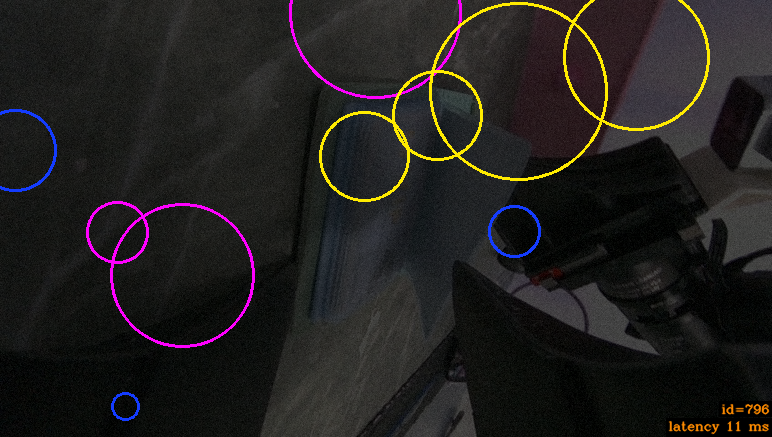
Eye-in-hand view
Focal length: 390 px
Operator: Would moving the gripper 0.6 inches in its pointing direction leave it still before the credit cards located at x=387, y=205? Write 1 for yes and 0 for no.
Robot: 1
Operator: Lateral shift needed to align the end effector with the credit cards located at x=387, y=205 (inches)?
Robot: right by 0.3
